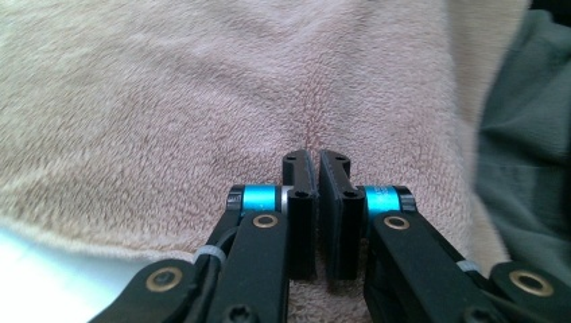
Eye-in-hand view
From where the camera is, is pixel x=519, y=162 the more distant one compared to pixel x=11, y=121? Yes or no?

Yes

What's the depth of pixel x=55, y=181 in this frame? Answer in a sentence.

From where the picture was taken, pixel x=55, y=181 is about 4.3 inches away.

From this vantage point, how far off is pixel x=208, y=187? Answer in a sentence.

Along the camera's viewing axis, pixel x=208, y=187 is 4.6 inches out.

